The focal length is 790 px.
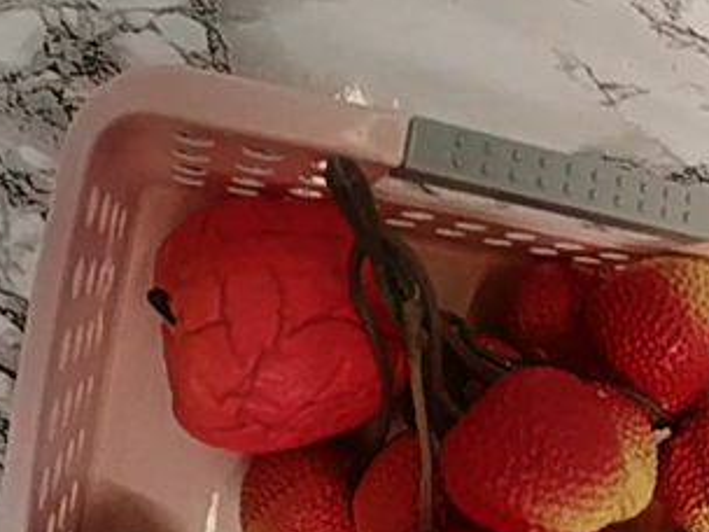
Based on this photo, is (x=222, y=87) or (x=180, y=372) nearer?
(x=222, y=87)

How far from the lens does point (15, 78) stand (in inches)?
8.49

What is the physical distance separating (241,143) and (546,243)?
0.093 metres

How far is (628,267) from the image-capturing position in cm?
19.9

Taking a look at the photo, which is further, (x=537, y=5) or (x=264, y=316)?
(x=537, y=5)

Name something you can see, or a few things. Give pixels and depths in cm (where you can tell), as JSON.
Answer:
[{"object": "red tomato", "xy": [262, 320], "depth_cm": 16.7}, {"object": "pink basket", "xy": [87, 311]}]

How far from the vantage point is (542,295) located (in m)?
0.217

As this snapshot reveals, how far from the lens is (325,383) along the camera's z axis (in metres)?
0.174

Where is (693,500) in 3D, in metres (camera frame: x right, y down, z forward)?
(0.094, 0.068, 0.202)

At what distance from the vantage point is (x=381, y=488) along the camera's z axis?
18.4 centimetres

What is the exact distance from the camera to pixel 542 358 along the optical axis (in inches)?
8.50

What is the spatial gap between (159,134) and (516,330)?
11.7cm

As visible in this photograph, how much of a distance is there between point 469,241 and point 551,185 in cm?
6.7

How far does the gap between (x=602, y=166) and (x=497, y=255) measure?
2.96 inches

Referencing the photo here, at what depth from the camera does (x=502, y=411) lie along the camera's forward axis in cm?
15.1

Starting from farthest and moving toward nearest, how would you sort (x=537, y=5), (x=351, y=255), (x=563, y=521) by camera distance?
(x=537, y=5)
(x=351, y=255)
(x=563, y=521)

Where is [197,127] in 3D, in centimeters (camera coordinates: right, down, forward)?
(-3.0, -2.6, 14.8)

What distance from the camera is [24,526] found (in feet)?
0.452
